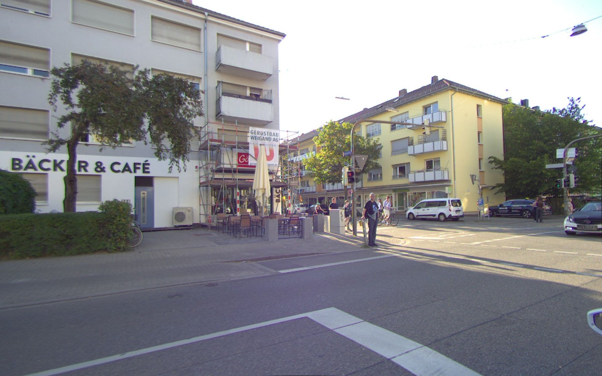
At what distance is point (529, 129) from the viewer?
97.0ft

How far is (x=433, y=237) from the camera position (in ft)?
40.5

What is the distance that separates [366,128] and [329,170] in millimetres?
7138

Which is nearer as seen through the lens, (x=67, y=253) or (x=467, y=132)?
(x=67, y=253)

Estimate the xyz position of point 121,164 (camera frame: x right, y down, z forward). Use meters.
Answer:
(-9.25, -1.28, 15.69)

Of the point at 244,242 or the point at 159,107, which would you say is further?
the point at 244,242

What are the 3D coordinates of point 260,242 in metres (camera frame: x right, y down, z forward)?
(-1.49, 1.76, 10.81)

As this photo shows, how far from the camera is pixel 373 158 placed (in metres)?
38.7

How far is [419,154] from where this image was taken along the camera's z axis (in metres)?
33.0

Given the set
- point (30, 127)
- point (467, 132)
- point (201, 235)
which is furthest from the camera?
point (467, 132)

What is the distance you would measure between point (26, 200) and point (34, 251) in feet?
11.3

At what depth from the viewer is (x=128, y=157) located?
52.2ft

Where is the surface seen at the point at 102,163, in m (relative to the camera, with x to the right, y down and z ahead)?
(-9.95, -1.30, 15.31)

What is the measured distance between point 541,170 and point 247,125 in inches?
1007

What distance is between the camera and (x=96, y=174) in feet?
50.4

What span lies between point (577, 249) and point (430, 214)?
56.1ft

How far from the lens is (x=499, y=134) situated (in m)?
34.8

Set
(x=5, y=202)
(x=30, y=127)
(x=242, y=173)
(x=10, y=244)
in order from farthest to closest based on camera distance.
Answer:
(x=242, y=173), (x=30, y=127), (x=5, y=202), (x=10, y=244)

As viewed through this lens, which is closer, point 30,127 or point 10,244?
point 10,244

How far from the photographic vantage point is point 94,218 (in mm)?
9263

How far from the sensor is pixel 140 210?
1633cm

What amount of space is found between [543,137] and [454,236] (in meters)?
22.4

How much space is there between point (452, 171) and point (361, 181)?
42.1 ft
